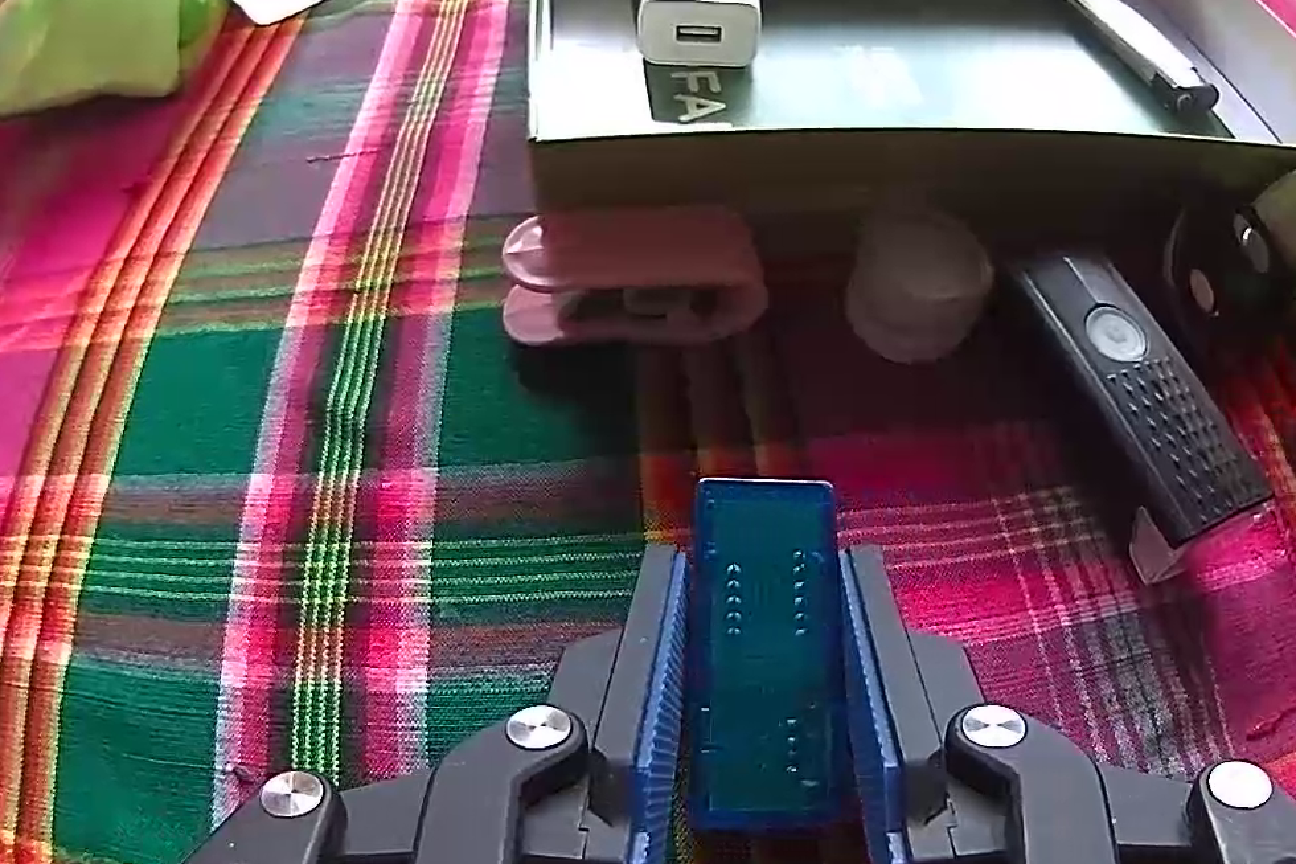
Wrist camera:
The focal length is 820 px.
Seen from the camera, does reaching the white charger from its left put the hand between the white round cap near (x=917, y=283) and the white charger?
Answer:
no
Asked which side of the black remote the white round cap near (x=917, y=283) is on, which answer would be the truth, left or right?
Answer:
left
If this photo were flipped upside down, would the white charger appear above the white round cap near (x=917, y=283)?
Answer:
no
Would a hand coming straight in from the right edge of the frame pass the white charger's horizontal position before reaching the black remote's?
Answer:
no
Is pulling the silver lighter to the left in the photo a way to move it away from the pink clip?
Answer:
no
If the photo is trimmed a little at a time from the top, which of the white charger or the white round cap near (x=917, y=283) gets cut off first?
Answer:
the white charger
